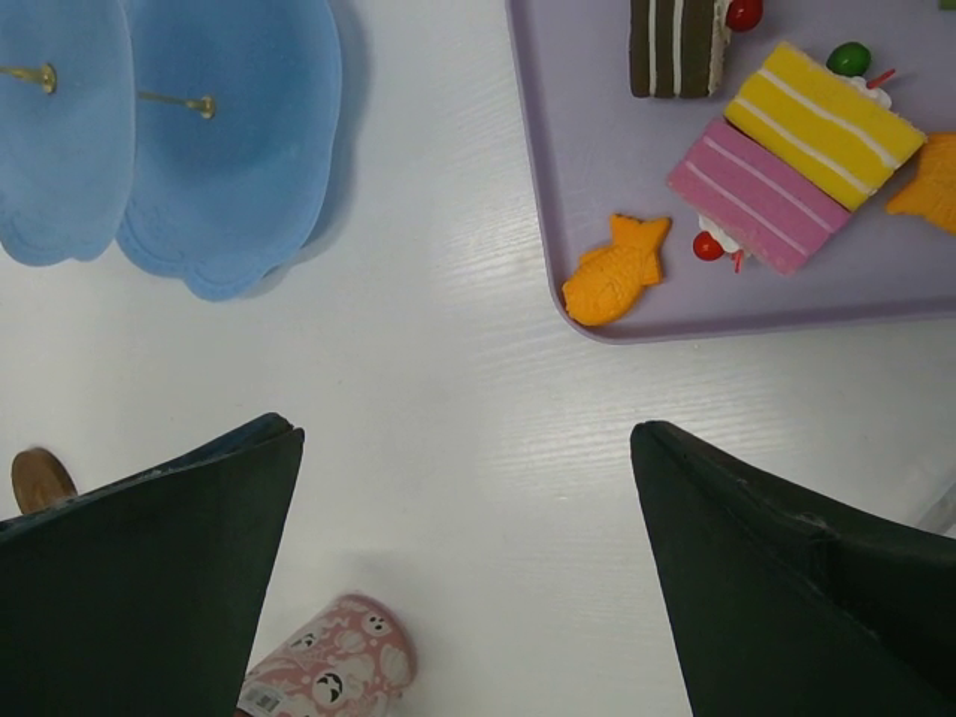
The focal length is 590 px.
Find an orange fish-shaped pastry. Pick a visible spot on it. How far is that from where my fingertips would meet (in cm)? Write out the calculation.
Where the fingertips would meet: pixel (464, 427), depth ≈ 14.9 cm
Orange fish-shaped pastry: pixel (605, 287), depth ≈ 28.2 cm
Forward = object depth − fingertip depth = 28.2 − 14.9 = 13.3 cm
Right of the fingertips ≈ 6.6 cm
Down from the fingertips ≈ -5.1 cm
Total distance = √(forward² + right² + down²) = √(13.3² + 6.6² + (-5.1)²) = 15.7 cm
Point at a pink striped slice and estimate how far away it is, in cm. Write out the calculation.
Location: (728, 178)
Opposite edges: (690, 148), (819, 247)
Span in pixels = √((819 − 690)² + (247 − 148)²) = 163 px
Actual span ≈ 6.4 cm
Depth = focal length × actual span / span in pixels = 590 × 6.4 / 163 = 23.2 cm
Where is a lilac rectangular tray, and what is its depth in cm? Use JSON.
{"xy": [605, 148], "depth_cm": 28.5}
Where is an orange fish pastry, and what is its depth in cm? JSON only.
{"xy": [928, 197], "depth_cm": 22.4}
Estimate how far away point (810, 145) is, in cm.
22.2
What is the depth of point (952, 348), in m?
0.239
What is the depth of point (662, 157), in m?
0.274
